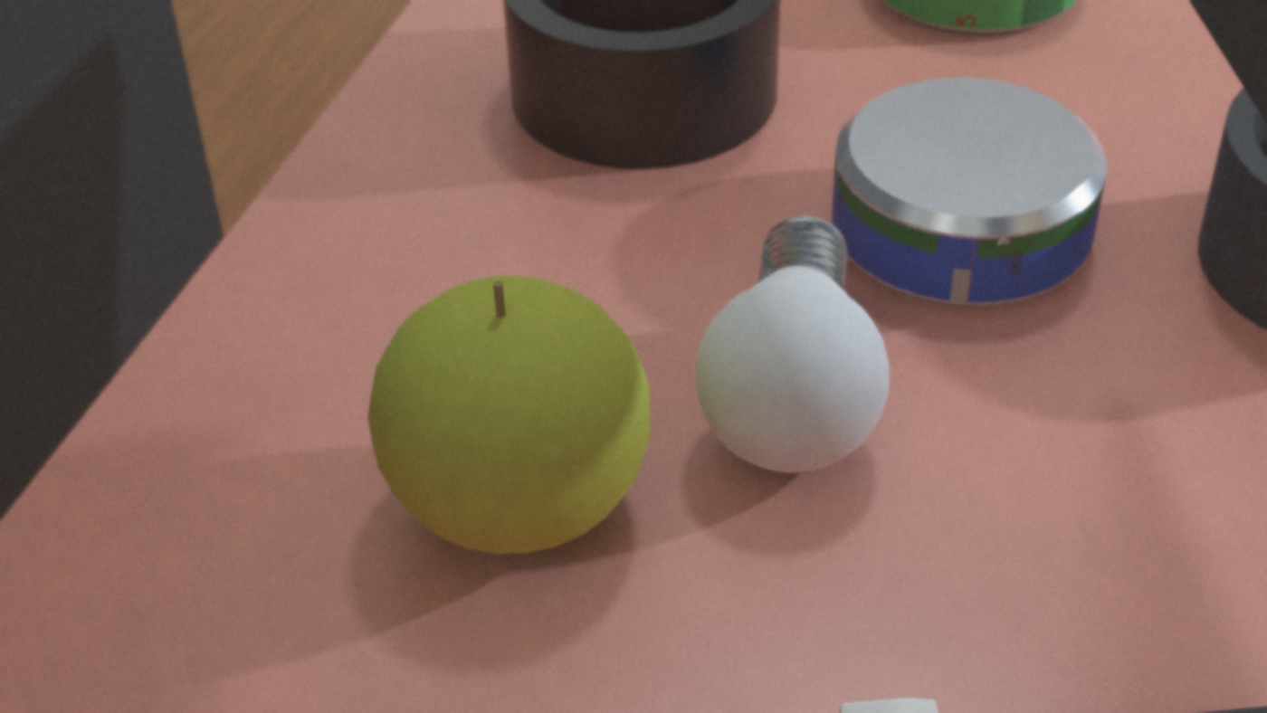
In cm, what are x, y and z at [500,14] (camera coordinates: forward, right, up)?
(70.2, -5.2, 13.4)

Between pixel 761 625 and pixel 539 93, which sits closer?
pixel 761 625

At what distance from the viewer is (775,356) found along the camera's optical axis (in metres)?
0.475

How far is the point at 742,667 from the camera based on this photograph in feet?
1.502

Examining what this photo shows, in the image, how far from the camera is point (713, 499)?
50.3 centimetres

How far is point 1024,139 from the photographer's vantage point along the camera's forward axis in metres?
0.569

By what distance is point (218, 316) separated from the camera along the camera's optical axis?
1.863 ft

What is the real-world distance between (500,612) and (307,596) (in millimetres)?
53

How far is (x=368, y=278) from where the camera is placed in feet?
1.904

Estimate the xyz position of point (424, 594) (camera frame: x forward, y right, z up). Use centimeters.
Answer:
(47.9, -5.6, -6.4)

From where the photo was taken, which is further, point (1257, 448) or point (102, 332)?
point (102, 332)

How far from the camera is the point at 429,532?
496 millimetres

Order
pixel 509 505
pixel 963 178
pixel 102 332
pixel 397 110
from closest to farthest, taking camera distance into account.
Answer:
pixel 509 505, pixel 963 178, pixel 397 110, pixel 102 332

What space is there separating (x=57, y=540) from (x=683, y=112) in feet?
0.814

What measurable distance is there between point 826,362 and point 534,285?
8.0cm

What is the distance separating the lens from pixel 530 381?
445mm

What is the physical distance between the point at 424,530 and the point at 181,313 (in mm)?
129

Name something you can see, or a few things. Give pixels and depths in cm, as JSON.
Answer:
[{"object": "bulb", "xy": [794, 357], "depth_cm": 47.4}]
